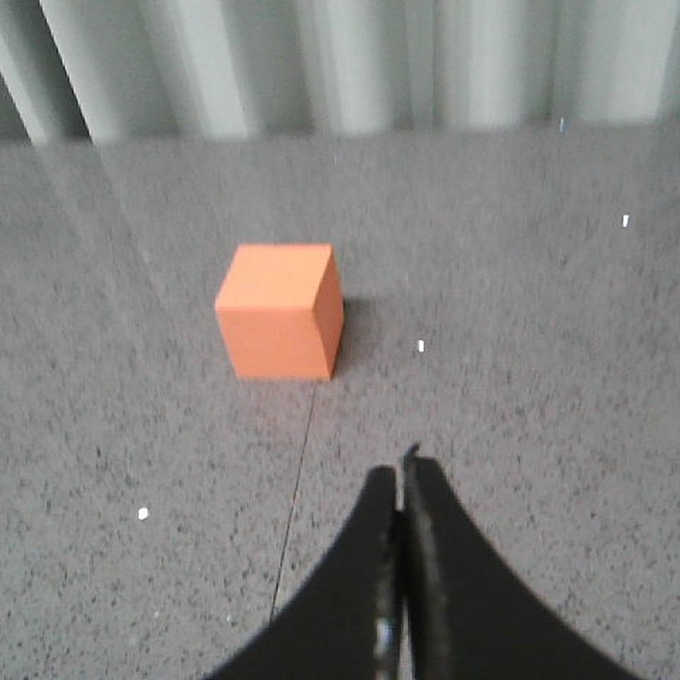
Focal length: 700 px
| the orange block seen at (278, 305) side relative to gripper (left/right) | left |
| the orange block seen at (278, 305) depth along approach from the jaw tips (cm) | 27.9 |
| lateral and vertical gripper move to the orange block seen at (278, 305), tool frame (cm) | left: 7.0, down: 5.9 |
